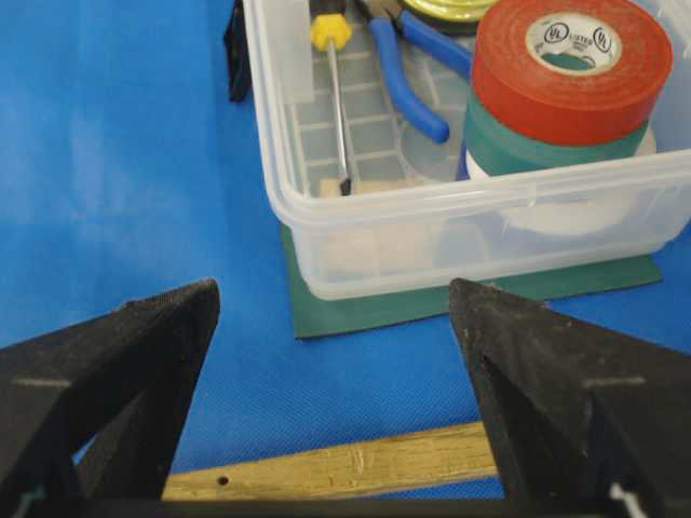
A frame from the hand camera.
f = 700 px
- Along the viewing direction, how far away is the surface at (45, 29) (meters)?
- Its depth is about 0.409 m.
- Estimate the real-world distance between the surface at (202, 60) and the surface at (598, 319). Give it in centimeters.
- approx 24.8 cm
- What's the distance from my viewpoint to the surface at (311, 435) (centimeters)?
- About 27.2 cm.
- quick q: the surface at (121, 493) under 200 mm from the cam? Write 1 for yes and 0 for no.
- 1
